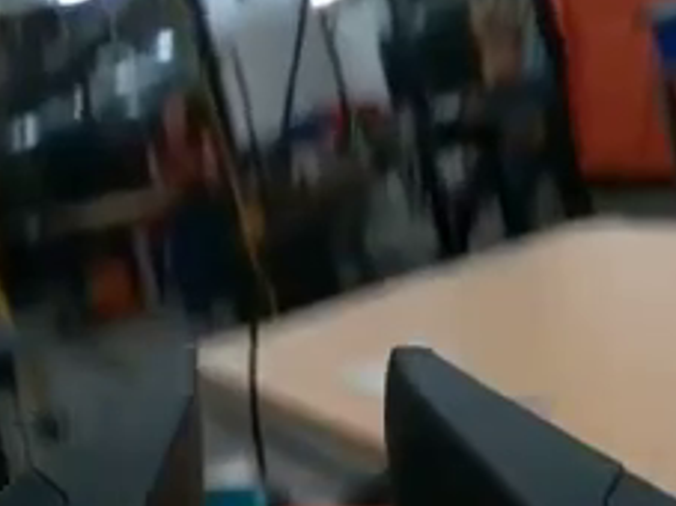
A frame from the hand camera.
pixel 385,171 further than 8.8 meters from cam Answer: No.
